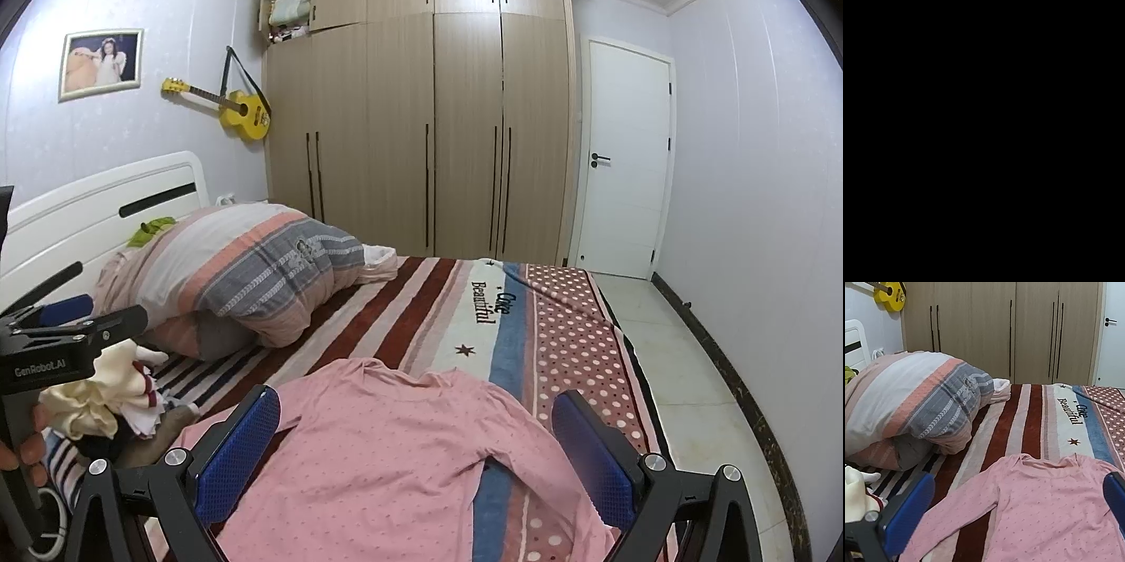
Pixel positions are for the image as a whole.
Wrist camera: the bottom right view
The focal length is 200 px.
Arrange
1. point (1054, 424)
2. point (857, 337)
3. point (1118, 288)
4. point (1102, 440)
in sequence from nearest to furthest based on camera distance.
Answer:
point (1102, 440) < point (1054, 424) < point (857, 337) < point (1118, 288)

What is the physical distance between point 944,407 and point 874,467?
1.255 ft

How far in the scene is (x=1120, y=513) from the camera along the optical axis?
0.077m

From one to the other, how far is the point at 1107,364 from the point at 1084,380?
757mm

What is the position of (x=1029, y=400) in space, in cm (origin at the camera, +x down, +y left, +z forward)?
(-12.1, -25.6, 112.5)

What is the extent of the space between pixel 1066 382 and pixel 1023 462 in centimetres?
161.4

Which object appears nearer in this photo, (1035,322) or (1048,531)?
(1048,531)

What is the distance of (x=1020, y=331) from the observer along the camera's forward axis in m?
1.828

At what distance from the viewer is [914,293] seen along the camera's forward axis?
5.938 feet

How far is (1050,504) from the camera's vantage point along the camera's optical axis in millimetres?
531

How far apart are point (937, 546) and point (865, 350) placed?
63.53 inches

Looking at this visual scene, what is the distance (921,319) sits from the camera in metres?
1.960

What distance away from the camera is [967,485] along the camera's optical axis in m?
0.645

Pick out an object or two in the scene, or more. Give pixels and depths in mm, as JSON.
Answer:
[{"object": "pink long-sleeved shirt", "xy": [1046, 524], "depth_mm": 472}, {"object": "rolled striped duvet", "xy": [897, 404], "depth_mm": 535}, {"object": "striped bedspread", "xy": [1033, 411], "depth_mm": 1022}, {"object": "wardrobe", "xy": [1007, 300], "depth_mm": 1688}]

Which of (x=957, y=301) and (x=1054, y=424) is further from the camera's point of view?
(x=957, y=301)

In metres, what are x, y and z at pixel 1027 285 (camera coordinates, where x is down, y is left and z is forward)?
(-1.319, -0.355, 1.566)

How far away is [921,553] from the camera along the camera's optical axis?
1.397 ft

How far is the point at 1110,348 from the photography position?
216.1 cm
